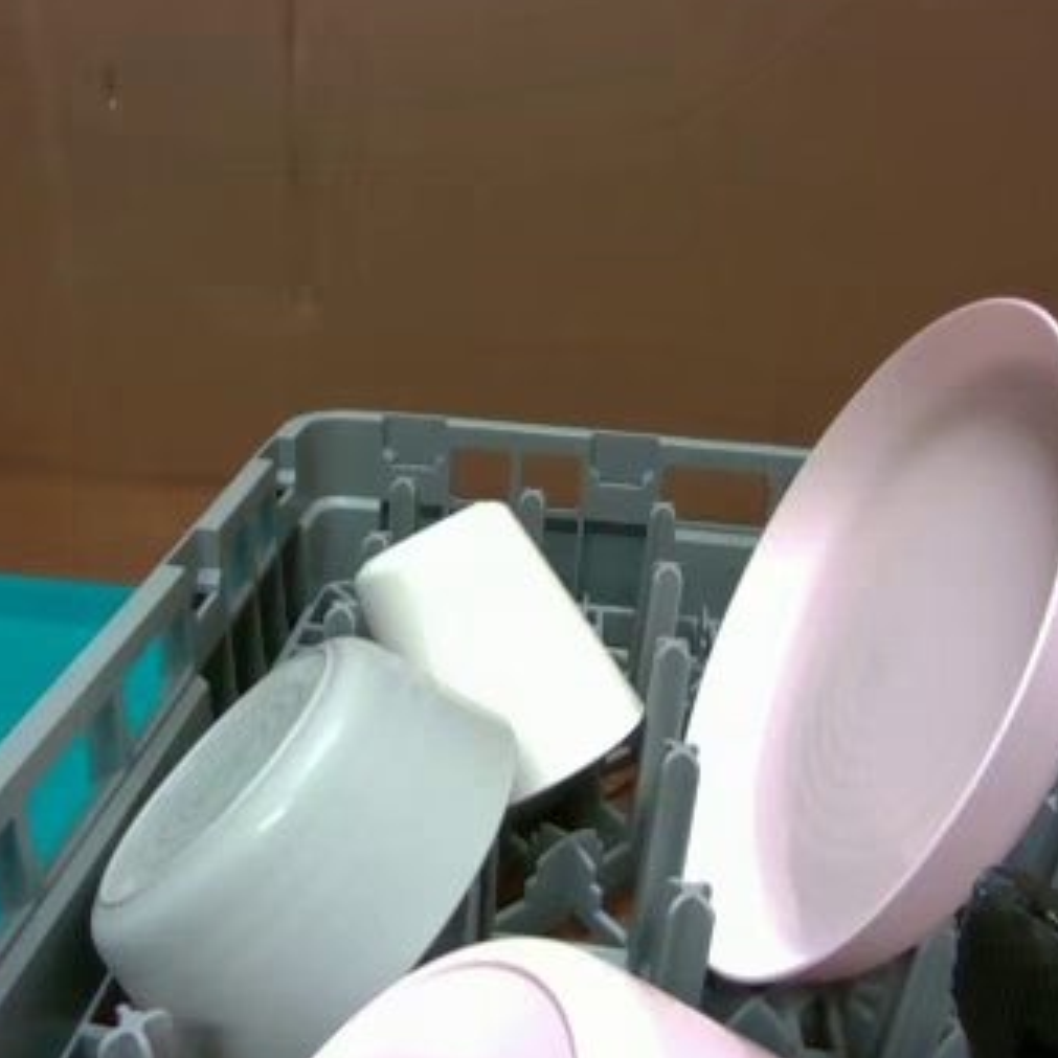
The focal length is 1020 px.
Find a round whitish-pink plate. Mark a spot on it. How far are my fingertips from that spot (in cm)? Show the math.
Where the fingertips would meet: at (462, 919), depth ≈ 9.5 cm
Round whitish-pink plate: at (918, 632), depth ≈ 28.1 cm
Ahead = object depth - fingertip depth = 28.1 - 9.5 = 18.6 cm
Right of the fingertips ≈ 12.5 cm
Down from the fingertips ≈ -1.1 cm
Distance = √(ahead² + right² + down²) = √(18.6² + 12.5² + (-1.1)²) = 22.4 cm
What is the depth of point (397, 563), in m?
0.32
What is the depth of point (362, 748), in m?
0.23
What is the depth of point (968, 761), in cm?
23.3
